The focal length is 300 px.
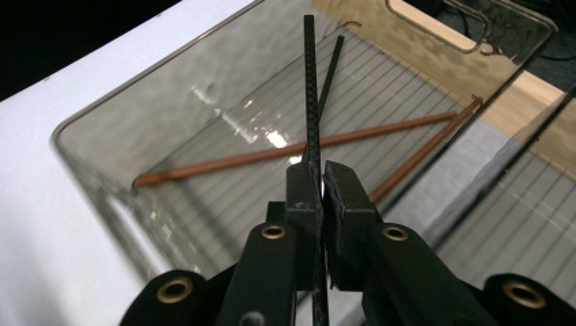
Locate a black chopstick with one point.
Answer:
(310,102)

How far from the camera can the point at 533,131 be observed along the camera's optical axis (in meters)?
0.220

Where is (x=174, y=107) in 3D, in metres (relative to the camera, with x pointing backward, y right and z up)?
(-0.210, -0.081, 0.039)

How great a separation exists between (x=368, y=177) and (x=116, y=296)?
7.47 inches

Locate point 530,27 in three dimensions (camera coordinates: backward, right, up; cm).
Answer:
(-18.3, 15.1, 8.4)

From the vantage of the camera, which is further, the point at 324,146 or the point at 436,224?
the point at 324,146

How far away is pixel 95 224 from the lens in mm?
215

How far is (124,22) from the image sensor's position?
33.9 centimetres

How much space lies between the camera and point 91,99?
26.7cm

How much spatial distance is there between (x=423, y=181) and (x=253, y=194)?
0.123 meters

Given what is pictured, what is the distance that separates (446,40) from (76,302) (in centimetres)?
32.8

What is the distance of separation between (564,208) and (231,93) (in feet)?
0.828

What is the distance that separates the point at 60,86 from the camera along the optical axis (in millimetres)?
276

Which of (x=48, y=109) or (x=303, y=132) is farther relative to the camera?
(x=48, y=109)

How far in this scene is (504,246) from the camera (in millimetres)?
190

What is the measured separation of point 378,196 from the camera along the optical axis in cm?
20.7

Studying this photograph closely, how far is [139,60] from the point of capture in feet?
0.934
